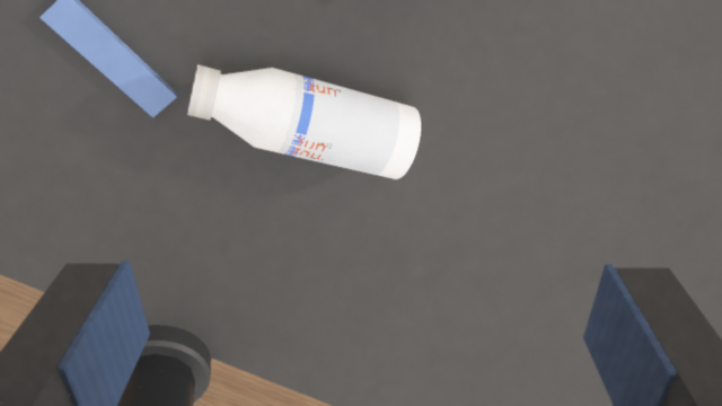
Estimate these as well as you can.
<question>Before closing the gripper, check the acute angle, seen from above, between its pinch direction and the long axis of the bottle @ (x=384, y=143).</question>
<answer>20°</answer>
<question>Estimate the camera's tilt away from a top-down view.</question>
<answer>35°</answer>
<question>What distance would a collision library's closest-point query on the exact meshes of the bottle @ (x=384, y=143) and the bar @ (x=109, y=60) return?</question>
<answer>1.2 cm</answer>
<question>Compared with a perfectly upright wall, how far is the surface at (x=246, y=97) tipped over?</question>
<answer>51°</answer>
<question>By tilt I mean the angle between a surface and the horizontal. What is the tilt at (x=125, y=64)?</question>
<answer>0°</answer>
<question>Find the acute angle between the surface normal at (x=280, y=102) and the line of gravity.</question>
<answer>35°</answer>
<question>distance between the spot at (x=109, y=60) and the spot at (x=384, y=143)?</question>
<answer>17.0 cm</answer>
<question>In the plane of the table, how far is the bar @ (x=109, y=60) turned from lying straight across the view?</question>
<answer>53°</answer>
